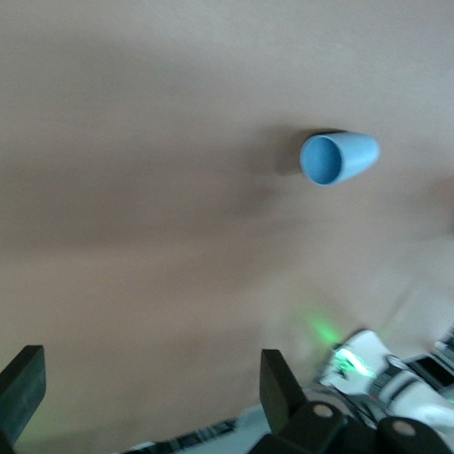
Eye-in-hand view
**What is the true length of the cup @ [334, 156], not its size in pixels?
(A) 12.5 cm
(B) 8.0 cm**
(A)

**Estimate the cup @ [334, 156]'s real width, not how big it looks in the image.
(A) 7.6 cm
(B) 10.9 cm
(C) 3.7 cm
(D) 5.3 cm**
(A)

**how far away is the cup @ [334, 156] from the camera in this shot
(A) 171.3 cm
(B) 34.1 cm
(C) 100.0 cm
(D) 58.4 cm**
(D)

